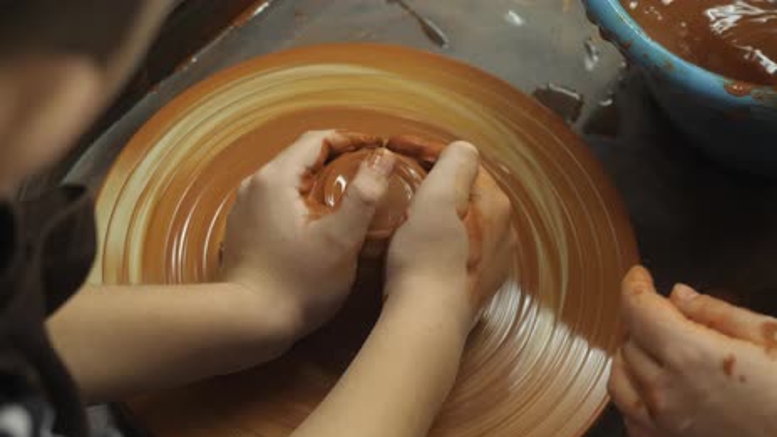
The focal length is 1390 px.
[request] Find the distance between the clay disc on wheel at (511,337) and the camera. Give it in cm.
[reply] 74.5
